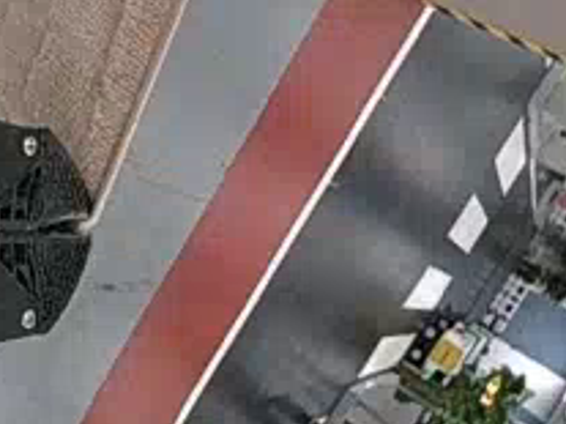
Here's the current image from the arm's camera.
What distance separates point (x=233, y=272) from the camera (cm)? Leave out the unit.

285.0

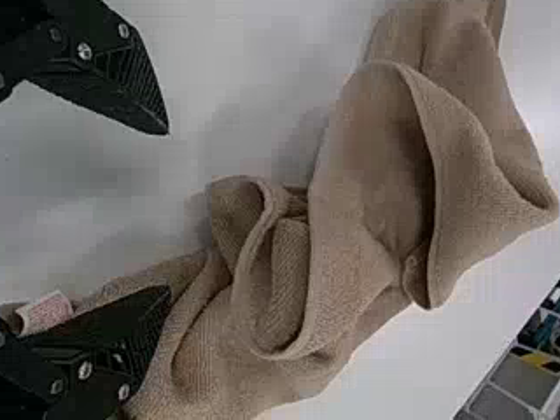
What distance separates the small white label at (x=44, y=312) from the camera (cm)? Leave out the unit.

20.5

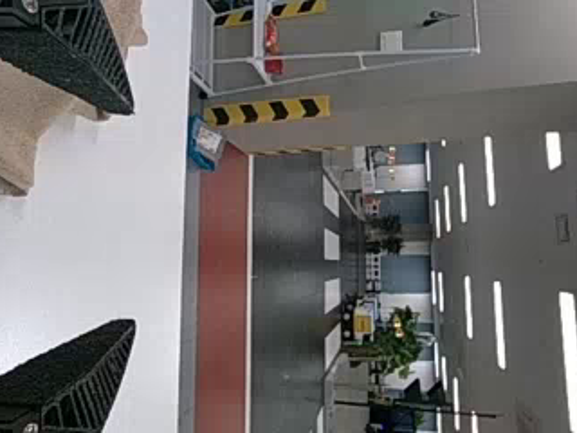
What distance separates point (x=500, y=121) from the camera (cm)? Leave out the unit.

246.7

